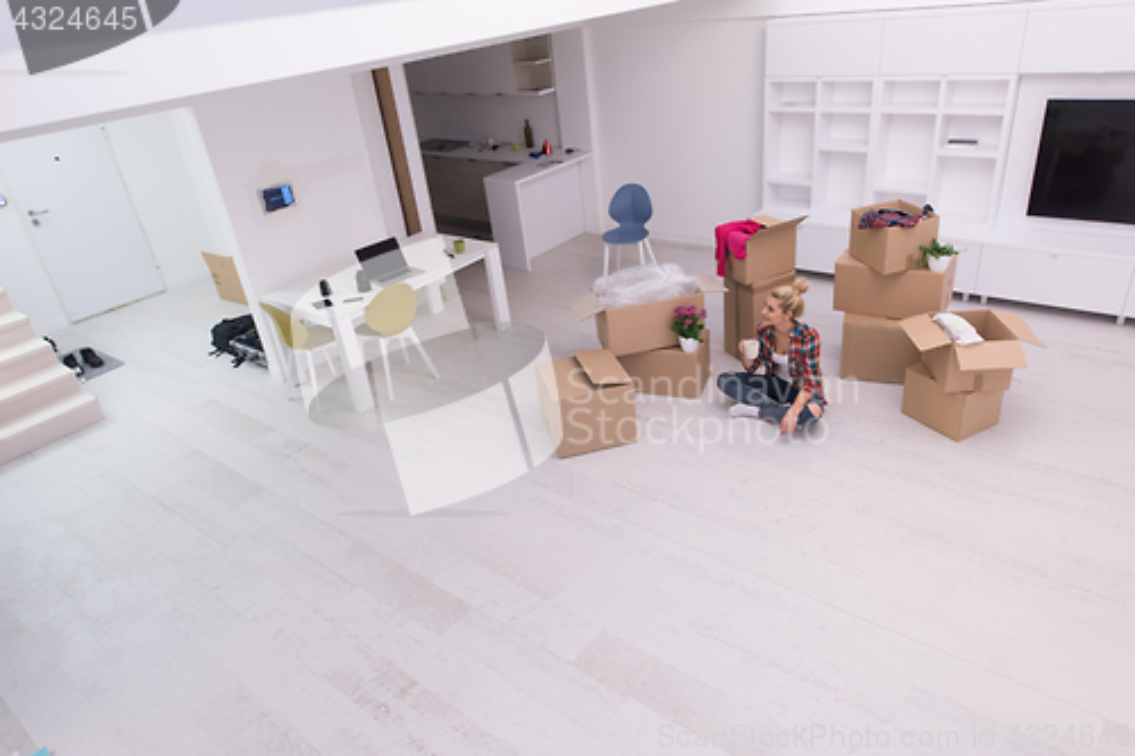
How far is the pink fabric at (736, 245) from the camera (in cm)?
422.1
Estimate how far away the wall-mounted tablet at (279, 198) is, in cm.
448.6
